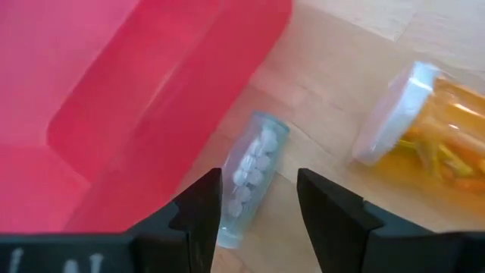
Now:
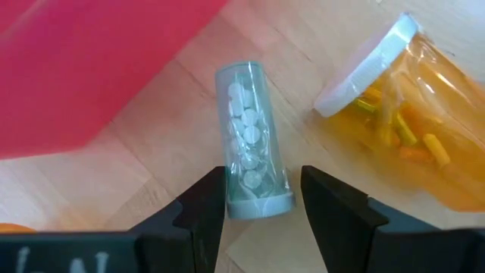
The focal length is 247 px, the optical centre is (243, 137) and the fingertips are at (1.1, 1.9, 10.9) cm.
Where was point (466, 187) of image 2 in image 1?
out of view
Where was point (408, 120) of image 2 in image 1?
[455, 151]
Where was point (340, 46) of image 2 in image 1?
[368, 90]
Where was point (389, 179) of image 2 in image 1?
[452, 213]
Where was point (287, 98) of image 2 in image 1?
[326, 148]
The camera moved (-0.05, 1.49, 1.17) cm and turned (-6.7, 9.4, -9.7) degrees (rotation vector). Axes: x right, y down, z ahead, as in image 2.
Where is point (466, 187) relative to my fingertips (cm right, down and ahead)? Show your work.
In image 1: out of view, so can't triangulate
Depth by eye ≈ 9.4 cm
Right of the camera = (x − centre x) × depth / focal length = (466 − 243) × 9.4 / 247 = 8.5 cm
Down from the camera = (y − centre y) × depth / focal length = (187 − 137) × 9.4 / 247 = 1.9 cm
Offset = (right, down, depth) − fingertips = (8.5, 1.9, 9.4) − (1.1, 1.9, 10.9) = (7.4, 0.0, -1.5) cm
Between the fingers? no
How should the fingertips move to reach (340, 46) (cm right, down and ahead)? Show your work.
In image 1: (368, 90)
Lens distortion: small
With the camera's turn undone = (368, 90) rotated by (6.7, -9.4, 9.7) degrees = (331, 81)
Parallax in y = 81 − 46 = 35 px
Pixels from centre = 81 − 137 = -56 px
Depth = (focal length × move down − pixels from centre × move ahead) / parallax = (247 × 1.49 − (-56) × 1.17) / 35 = (368.03 − (-65.52)) / 35 = 433.55 / 35 = 12.4 cm
Right of the camera = (x − centre x) × depth / focal length = (340 − 243) × 12.4 / 247 = 4.9 cm
Down from the camera = (y − centre y) × depth / focal length = (46 − 137) × 12.4 / 247 = -4.6 cm
Offset = (right, down, depth) − fingertips = (4.9, -4.6, 12.4) − (1.1, 1.9, 10.9) = (3.8, -6.5, 1.5) cm
Between the fingers? no
